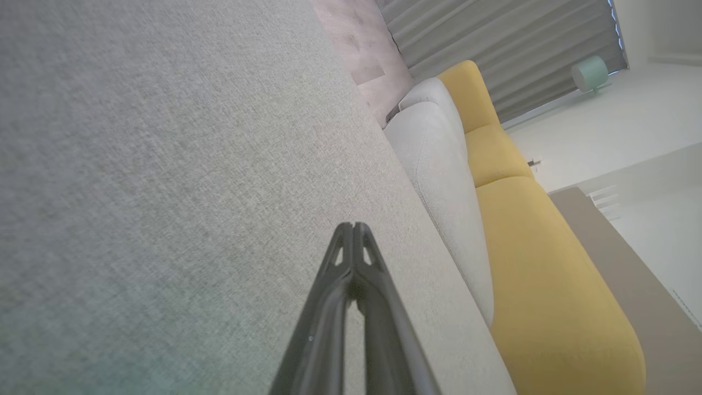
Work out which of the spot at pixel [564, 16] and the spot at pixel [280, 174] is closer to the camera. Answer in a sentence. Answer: The nearer one is the spot at pixel [280, 174].
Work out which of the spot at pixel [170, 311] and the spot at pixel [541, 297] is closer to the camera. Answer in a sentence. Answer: The nearer one is the spot at pixel [170, 311].
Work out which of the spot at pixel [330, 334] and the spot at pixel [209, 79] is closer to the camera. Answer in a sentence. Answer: The nearer one is the spot at pixel [330, 334].
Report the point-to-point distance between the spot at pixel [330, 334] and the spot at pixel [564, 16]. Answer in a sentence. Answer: It comes to 3.939 m.
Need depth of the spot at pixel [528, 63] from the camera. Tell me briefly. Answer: Roughly 2.929 m.
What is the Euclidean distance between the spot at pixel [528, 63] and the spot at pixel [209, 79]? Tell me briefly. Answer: About 3.801 m, straight-line.
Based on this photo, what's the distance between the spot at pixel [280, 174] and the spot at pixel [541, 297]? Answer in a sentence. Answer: The distance is about 0.970 m.
